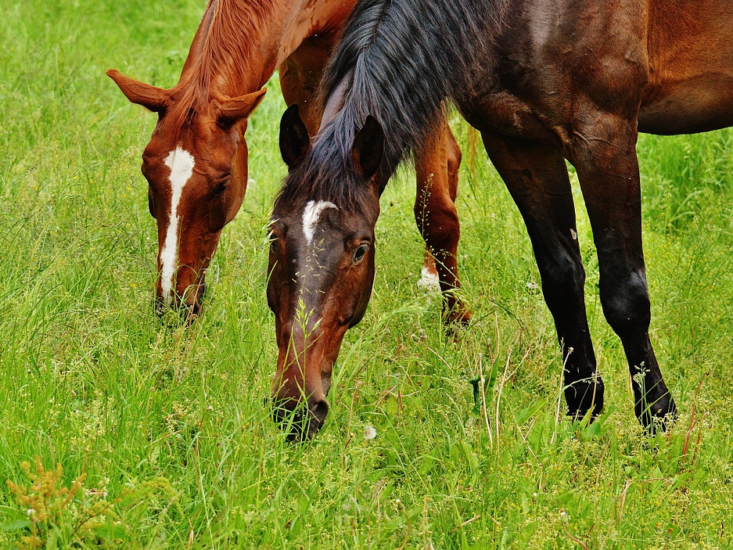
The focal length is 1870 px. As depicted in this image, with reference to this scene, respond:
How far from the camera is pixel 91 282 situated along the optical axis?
7826 millimetres

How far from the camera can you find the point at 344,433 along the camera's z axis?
6.30 m

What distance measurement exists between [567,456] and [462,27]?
1.51 meters

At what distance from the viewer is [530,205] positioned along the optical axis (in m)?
7.63

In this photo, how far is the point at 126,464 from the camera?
5.35 meters

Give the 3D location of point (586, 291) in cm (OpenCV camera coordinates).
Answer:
(118, 9, 1006)

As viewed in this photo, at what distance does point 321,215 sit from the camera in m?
5.70

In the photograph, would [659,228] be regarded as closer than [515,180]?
No

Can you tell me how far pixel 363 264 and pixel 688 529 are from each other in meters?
1.32

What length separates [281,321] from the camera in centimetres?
574

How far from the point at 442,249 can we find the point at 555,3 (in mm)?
3279

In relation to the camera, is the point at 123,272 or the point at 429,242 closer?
the point at 123,272

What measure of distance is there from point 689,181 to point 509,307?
3560 mm

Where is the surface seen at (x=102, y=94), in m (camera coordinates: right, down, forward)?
(-2.02, -1.38, 14.28)

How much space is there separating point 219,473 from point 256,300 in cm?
243

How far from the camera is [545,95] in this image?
677cm

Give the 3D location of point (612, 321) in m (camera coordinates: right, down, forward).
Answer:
(0.96, 0.18, 7.34)

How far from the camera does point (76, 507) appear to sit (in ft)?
15.4

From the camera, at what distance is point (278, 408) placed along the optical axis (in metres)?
5.47

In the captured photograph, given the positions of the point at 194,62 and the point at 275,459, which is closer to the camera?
the point at 275,459

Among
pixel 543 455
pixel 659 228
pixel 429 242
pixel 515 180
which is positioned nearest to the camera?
pixel 543 455

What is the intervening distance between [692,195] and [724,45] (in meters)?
4.15

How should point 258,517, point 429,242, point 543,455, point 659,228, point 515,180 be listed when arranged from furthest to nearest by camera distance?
1. point 659,228
2. point 429,242
3. point 515,180
4. point 543,455
5. point 258,517
